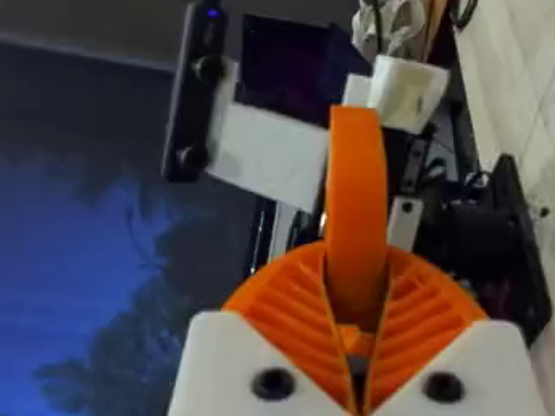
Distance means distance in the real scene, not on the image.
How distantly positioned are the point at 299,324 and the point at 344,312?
22 mm

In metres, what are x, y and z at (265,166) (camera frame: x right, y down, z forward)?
(-0.008, -0.029, 0.416)

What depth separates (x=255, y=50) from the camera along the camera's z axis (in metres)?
2.021

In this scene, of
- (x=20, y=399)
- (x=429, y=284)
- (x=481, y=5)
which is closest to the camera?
(x=429, y=284)

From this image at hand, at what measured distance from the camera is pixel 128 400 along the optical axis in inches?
95.75

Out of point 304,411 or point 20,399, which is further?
point 20,399

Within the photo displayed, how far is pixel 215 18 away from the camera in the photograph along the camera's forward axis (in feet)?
1.384

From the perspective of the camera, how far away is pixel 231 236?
119.32 inches

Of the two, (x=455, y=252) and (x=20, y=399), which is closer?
(x=455, y=252)

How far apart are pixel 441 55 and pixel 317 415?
1381mm

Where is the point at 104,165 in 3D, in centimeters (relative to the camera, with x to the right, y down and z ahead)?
(-90.6, -22.5, 325.5)

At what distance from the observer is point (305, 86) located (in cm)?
213.3

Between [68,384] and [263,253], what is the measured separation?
3.351 feet

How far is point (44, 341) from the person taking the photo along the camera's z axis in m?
2.558

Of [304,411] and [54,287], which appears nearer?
[304,411]

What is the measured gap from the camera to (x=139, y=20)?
3688 mm

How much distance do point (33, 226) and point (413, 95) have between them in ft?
9.448

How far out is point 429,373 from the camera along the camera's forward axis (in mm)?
136

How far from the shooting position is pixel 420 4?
4.848 feet

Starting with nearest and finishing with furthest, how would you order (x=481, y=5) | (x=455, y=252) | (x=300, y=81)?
(x=455, y=252)
(x=481, y=5)
(x=300, y=81)

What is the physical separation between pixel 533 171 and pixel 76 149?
10.107 feet

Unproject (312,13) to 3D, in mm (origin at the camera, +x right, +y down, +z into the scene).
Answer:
(207, -1129, 3449)

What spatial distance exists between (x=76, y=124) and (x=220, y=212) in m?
0.984
